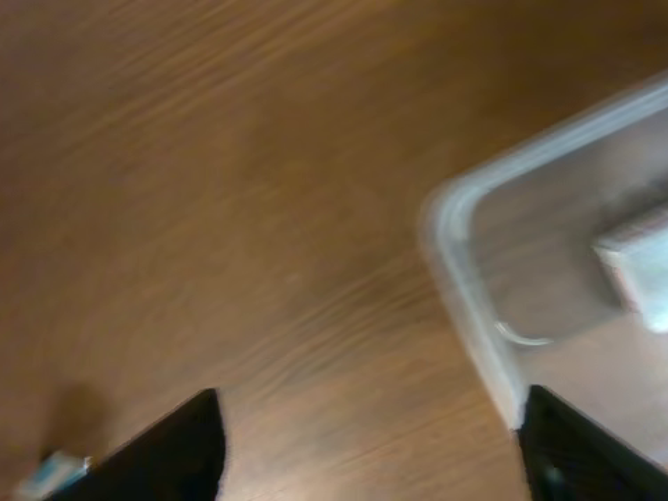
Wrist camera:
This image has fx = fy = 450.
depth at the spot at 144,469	2.6 in
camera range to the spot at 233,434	11.6 in
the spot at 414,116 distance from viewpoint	9.8 in
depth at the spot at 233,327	11.1 in
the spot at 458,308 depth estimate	10.3 in
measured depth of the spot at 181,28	10.2 in
